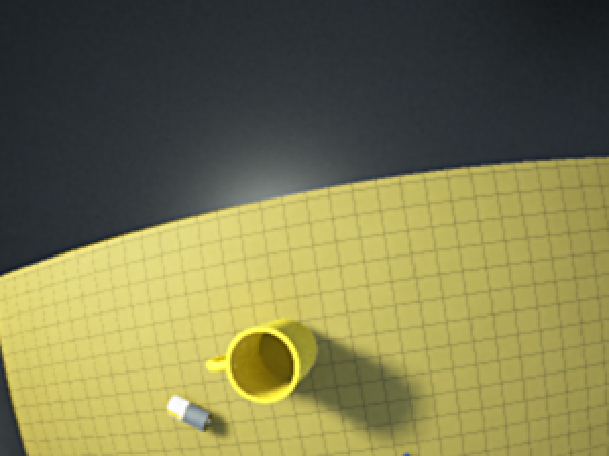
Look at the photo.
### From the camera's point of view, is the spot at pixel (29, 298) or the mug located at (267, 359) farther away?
The spot at pixel (29, 298).

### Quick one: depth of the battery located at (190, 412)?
48.7 centimetres.

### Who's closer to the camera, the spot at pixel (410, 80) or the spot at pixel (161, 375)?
The spot at pixel (161, 375).

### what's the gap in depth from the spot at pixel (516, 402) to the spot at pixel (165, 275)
9.5 centimetres.

